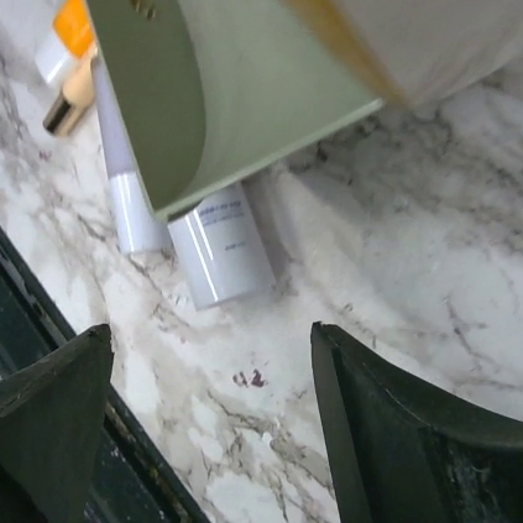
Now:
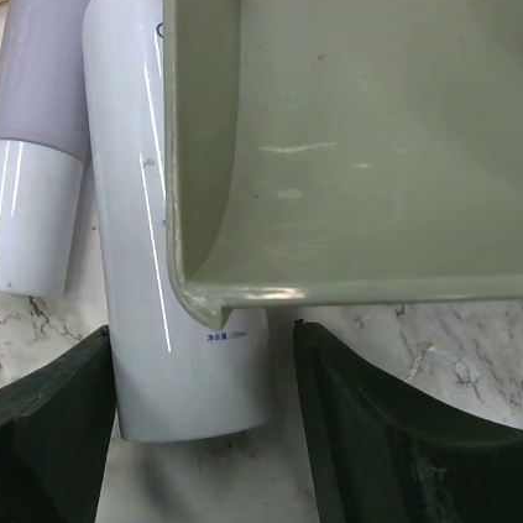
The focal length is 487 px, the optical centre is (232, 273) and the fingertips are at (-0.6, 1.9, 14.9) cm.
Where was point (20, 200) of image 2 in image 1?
[132, 202]
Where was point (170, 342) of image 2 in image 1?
[212, 255]
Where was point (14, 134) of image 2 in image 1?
[118, 169]
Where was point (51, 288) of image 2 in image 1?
[164, 241]
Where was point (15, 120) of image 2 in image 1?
[116, 162]
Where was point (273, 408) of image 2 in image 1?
[274, 273]
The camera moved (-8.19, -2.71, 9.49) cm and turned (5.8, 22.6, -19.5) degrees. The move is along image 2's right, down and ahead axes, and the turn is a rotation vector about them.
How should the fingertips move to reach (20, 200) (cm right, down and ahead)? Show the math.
Match in image 1: (132, 202)
Lens distortion: small
Without the rotation = (132, 202) rotated by (-5.8, -22.6, 19.5) degrees = (-63, 174)
Parallax in x = -63 − 20 = -83 px
Pixels from centre = -63 − 232 = -295 px
Depth = (focal length × move right − pixels from centre × move ahead) ÷ parallax = (487 × (-8.19) − (-295) × 9.49) ÷ (-83) = (-3988.53 − (-2799.55)) ÷ (-83) = -1188.98 ÷ (-83) = 14.3 cm
Right of the camera = (x − centre x) × depth ÷ focal length = (20 − 232) × 14.3 ÷ 487 = -6.2 cm
Down from the camera = (y − centre y) × depth ÷ focal length = (200 − 273) × 14.3 ÷ 487 = -2.1 cm
From the fingertips = (right, down, depth) − fingertips = (-6.2, -2.1, 14.3) − (-0.6, 1.9, 14.9) = (-5.6, -4.0, -0.6) cm
Would the fingertips close on that exact spot? no
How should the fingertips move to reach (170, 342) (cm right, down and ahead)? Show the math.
Match in image 1: (212, 255)
Lens distortion: small
Without the rotation = (212, 255) rotated by (-5.8, -22.6, 19.5) degrees = (9, 263)
Parallax in x = 9 − 170 = -161 px
Pixels from centre = 9 − 232 = -223 px
Depth = (focal length × move right − pixels from centre × move ahead) ÷ parallax = (487 × (-8.19) − (-223) × 9.49) ÷ (-161) = (-3988.53 − (-2116.27)) ÷ (-161) = -1872.26 ÷ (-161) = 11.6 cm
Right of the camera = (x − centre x) × depth ÷ focal length = (170 − 232) × 11.6 ÷ 487 = -1.5 cm
Down from the camera = (y − centre y) × depth ÷ focal length = (342 − 273) × 11.6 ÷ 487 = 1.6 cm
From the fingertips = (right, down, depth) − fingertips = (-1.5, 1.6, 11.6) − (-0.6, 1.9, 14.9) = (-0.9, -0.3, -3.3) cm
Would the fingertips close on that exact spot? no
